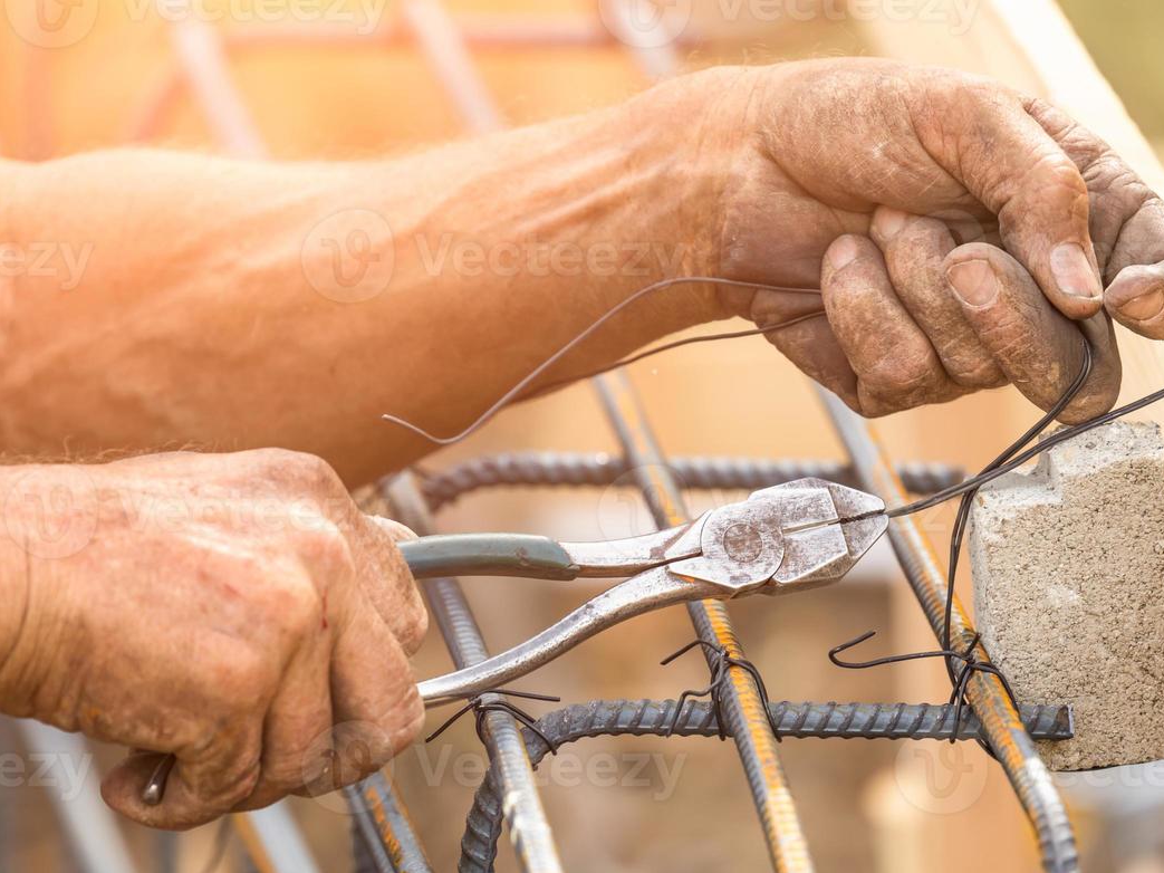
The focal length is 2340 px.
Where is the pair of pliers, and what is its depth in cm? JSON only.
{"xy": [654, 572], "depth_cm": 69.9}
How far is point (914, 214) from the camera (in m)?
0.732
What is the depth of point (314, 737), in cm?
65.9
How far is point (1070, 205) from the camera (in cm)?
68.1
